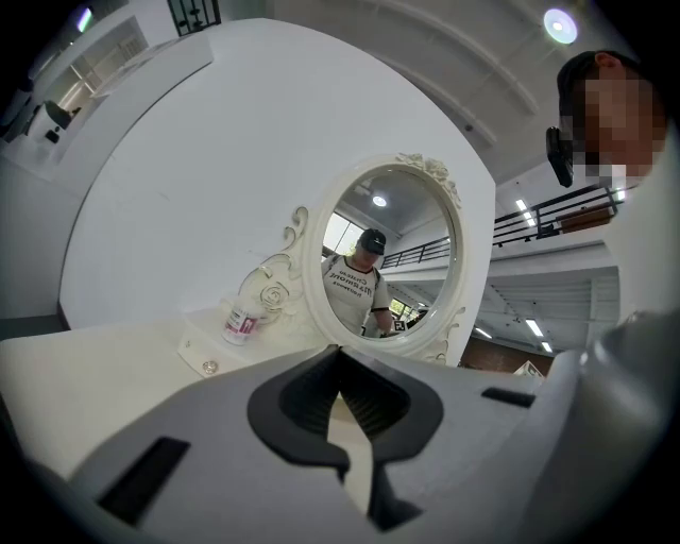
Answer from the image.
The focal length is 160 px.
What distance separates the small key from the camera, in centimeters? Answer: There isn't a small key in this view.
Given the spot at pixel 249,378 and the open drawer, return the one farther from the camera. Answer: This photo doesn't show any open drawer.
